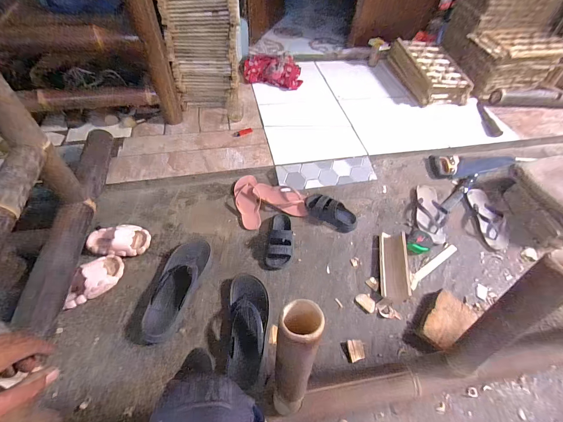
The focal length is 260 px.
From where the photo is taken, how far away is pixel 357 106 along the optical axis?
124.0 centimetres

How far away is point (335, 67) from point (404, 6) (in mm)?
471

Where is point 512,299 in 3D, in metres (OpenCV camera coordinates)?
(0.397, 0.152, 0.448)

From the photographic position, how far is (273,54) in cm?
140.7

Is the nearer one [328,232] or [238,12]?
[328,232]

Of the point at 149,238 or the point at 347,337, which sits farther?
the point at 149,238

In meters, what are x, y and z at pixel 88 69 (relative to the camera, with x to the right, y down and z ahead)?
(-0.791, -0.583, 1.068)

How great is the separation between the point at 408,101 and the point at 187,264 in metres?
1.239

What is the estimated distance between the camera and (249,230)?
0.881 m

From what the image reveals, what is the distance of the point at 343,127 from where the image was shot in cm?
115.1

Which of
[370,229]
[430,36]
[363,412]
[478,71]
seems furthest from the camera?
[430,36]

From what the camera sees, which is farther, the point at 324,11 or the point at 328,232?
the point at 324,11

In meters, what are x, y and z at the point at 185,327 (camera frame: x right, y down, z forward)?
(-0.253, 0.309, 0.687)

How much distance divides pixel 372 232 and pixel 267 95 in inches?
32.20

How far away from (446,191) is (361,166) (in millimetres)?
344

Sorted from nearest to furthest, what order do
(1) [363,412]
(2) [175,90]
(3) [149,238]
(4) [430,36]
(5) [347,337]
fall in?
(1) [363,412]
(5) [347,337]
(3) [149,238]
(2) [175,90]
(4) [430,36]

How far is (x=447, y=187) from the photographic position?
3.370ft

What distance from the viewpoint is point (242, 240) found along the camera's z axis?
0.858 meters

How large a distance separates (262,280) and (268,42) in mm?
1333

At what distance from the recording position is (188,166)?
3.203ft

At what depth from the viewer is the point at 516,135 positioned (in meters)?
1.151

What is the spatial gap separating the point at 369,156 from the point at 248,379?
877 mm

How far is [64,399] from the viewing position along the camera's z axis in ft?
1.913
